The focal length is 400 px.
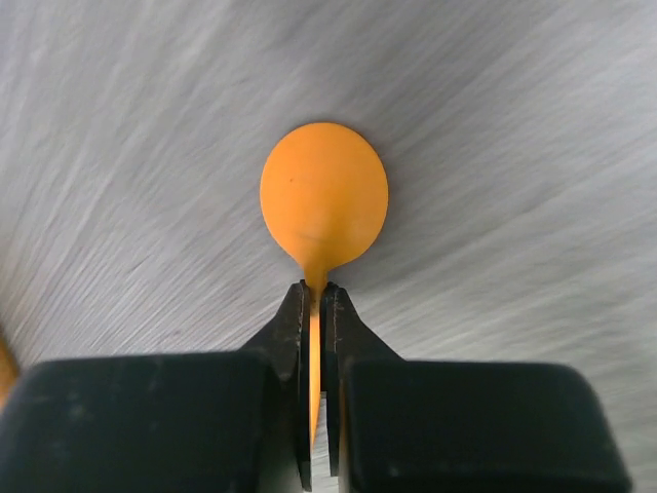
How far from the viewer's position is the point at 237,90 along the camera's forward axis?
0.132 m

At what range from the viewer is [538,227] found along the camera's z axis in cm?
12.1

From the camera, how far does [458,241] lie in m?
0.132

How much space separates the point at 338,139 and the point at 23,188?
0.560 ft

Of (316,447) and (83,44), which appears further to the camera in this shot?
(83,44)

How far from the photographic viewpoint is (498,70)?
104mm

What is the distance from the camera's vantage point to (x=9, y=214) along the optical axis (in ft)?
0.693

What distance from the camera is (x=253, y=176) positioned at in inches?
5.78

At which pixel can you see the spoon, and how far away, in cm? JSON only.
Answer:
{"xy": [324, 193], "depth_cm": 12.8}

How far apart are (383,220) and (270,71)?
5.9 cm

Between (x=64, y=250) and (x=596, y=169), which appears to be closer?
(x=596, y=169)

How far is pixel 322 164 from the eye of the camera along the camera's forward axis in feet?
0.415

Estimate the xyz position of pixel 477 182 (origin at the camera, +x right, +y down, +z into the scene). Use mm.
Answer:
(44, -19, 121)

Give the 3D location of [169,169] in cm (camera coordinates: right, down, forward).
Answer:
(-6.4, -3.0, 15.9)

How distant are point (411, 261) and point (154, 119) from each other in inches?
4.26

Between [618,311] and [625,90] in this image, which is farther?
[618,311]

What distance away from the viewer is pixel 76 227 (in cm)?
19.8

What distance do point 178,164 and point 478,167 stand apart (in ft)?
0.362
